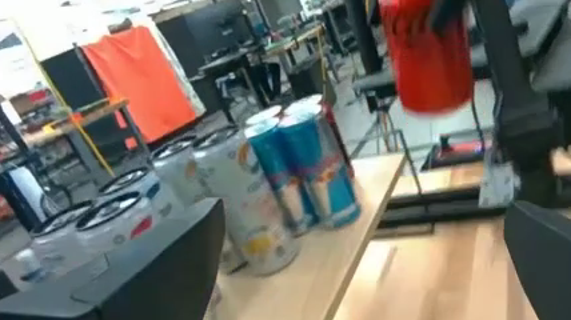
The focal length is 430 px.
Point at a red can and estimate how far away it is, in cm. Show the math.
Location: (431, 56)
Edges: (388, 44), (465, 27)
Apparent size = sqrt((465 - 388)^2 + (44 - 27)^2) = 79 px
Physical size: about 6.3 cm
Distance from the camera = focal length * physical size / apparent size = 430 * 6.3 / 79 = 34.3 cm
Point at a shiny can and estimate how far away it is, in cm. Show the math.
Location: (264, 138)
Edges: (259, 121), (309, 227)
Apparent size = sqrt((309 - 259)^2 + (227 - 121)^2) = 117 px
Physical size: about 13.8 cm
Distance from the camera = focal length * physical size / apparent size = 430 * 13.8 / 117 = 50.7 cm
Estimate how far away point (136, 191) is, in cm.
35.1
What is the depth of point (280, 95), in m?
4.576
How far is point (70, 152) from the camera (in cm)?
393.8
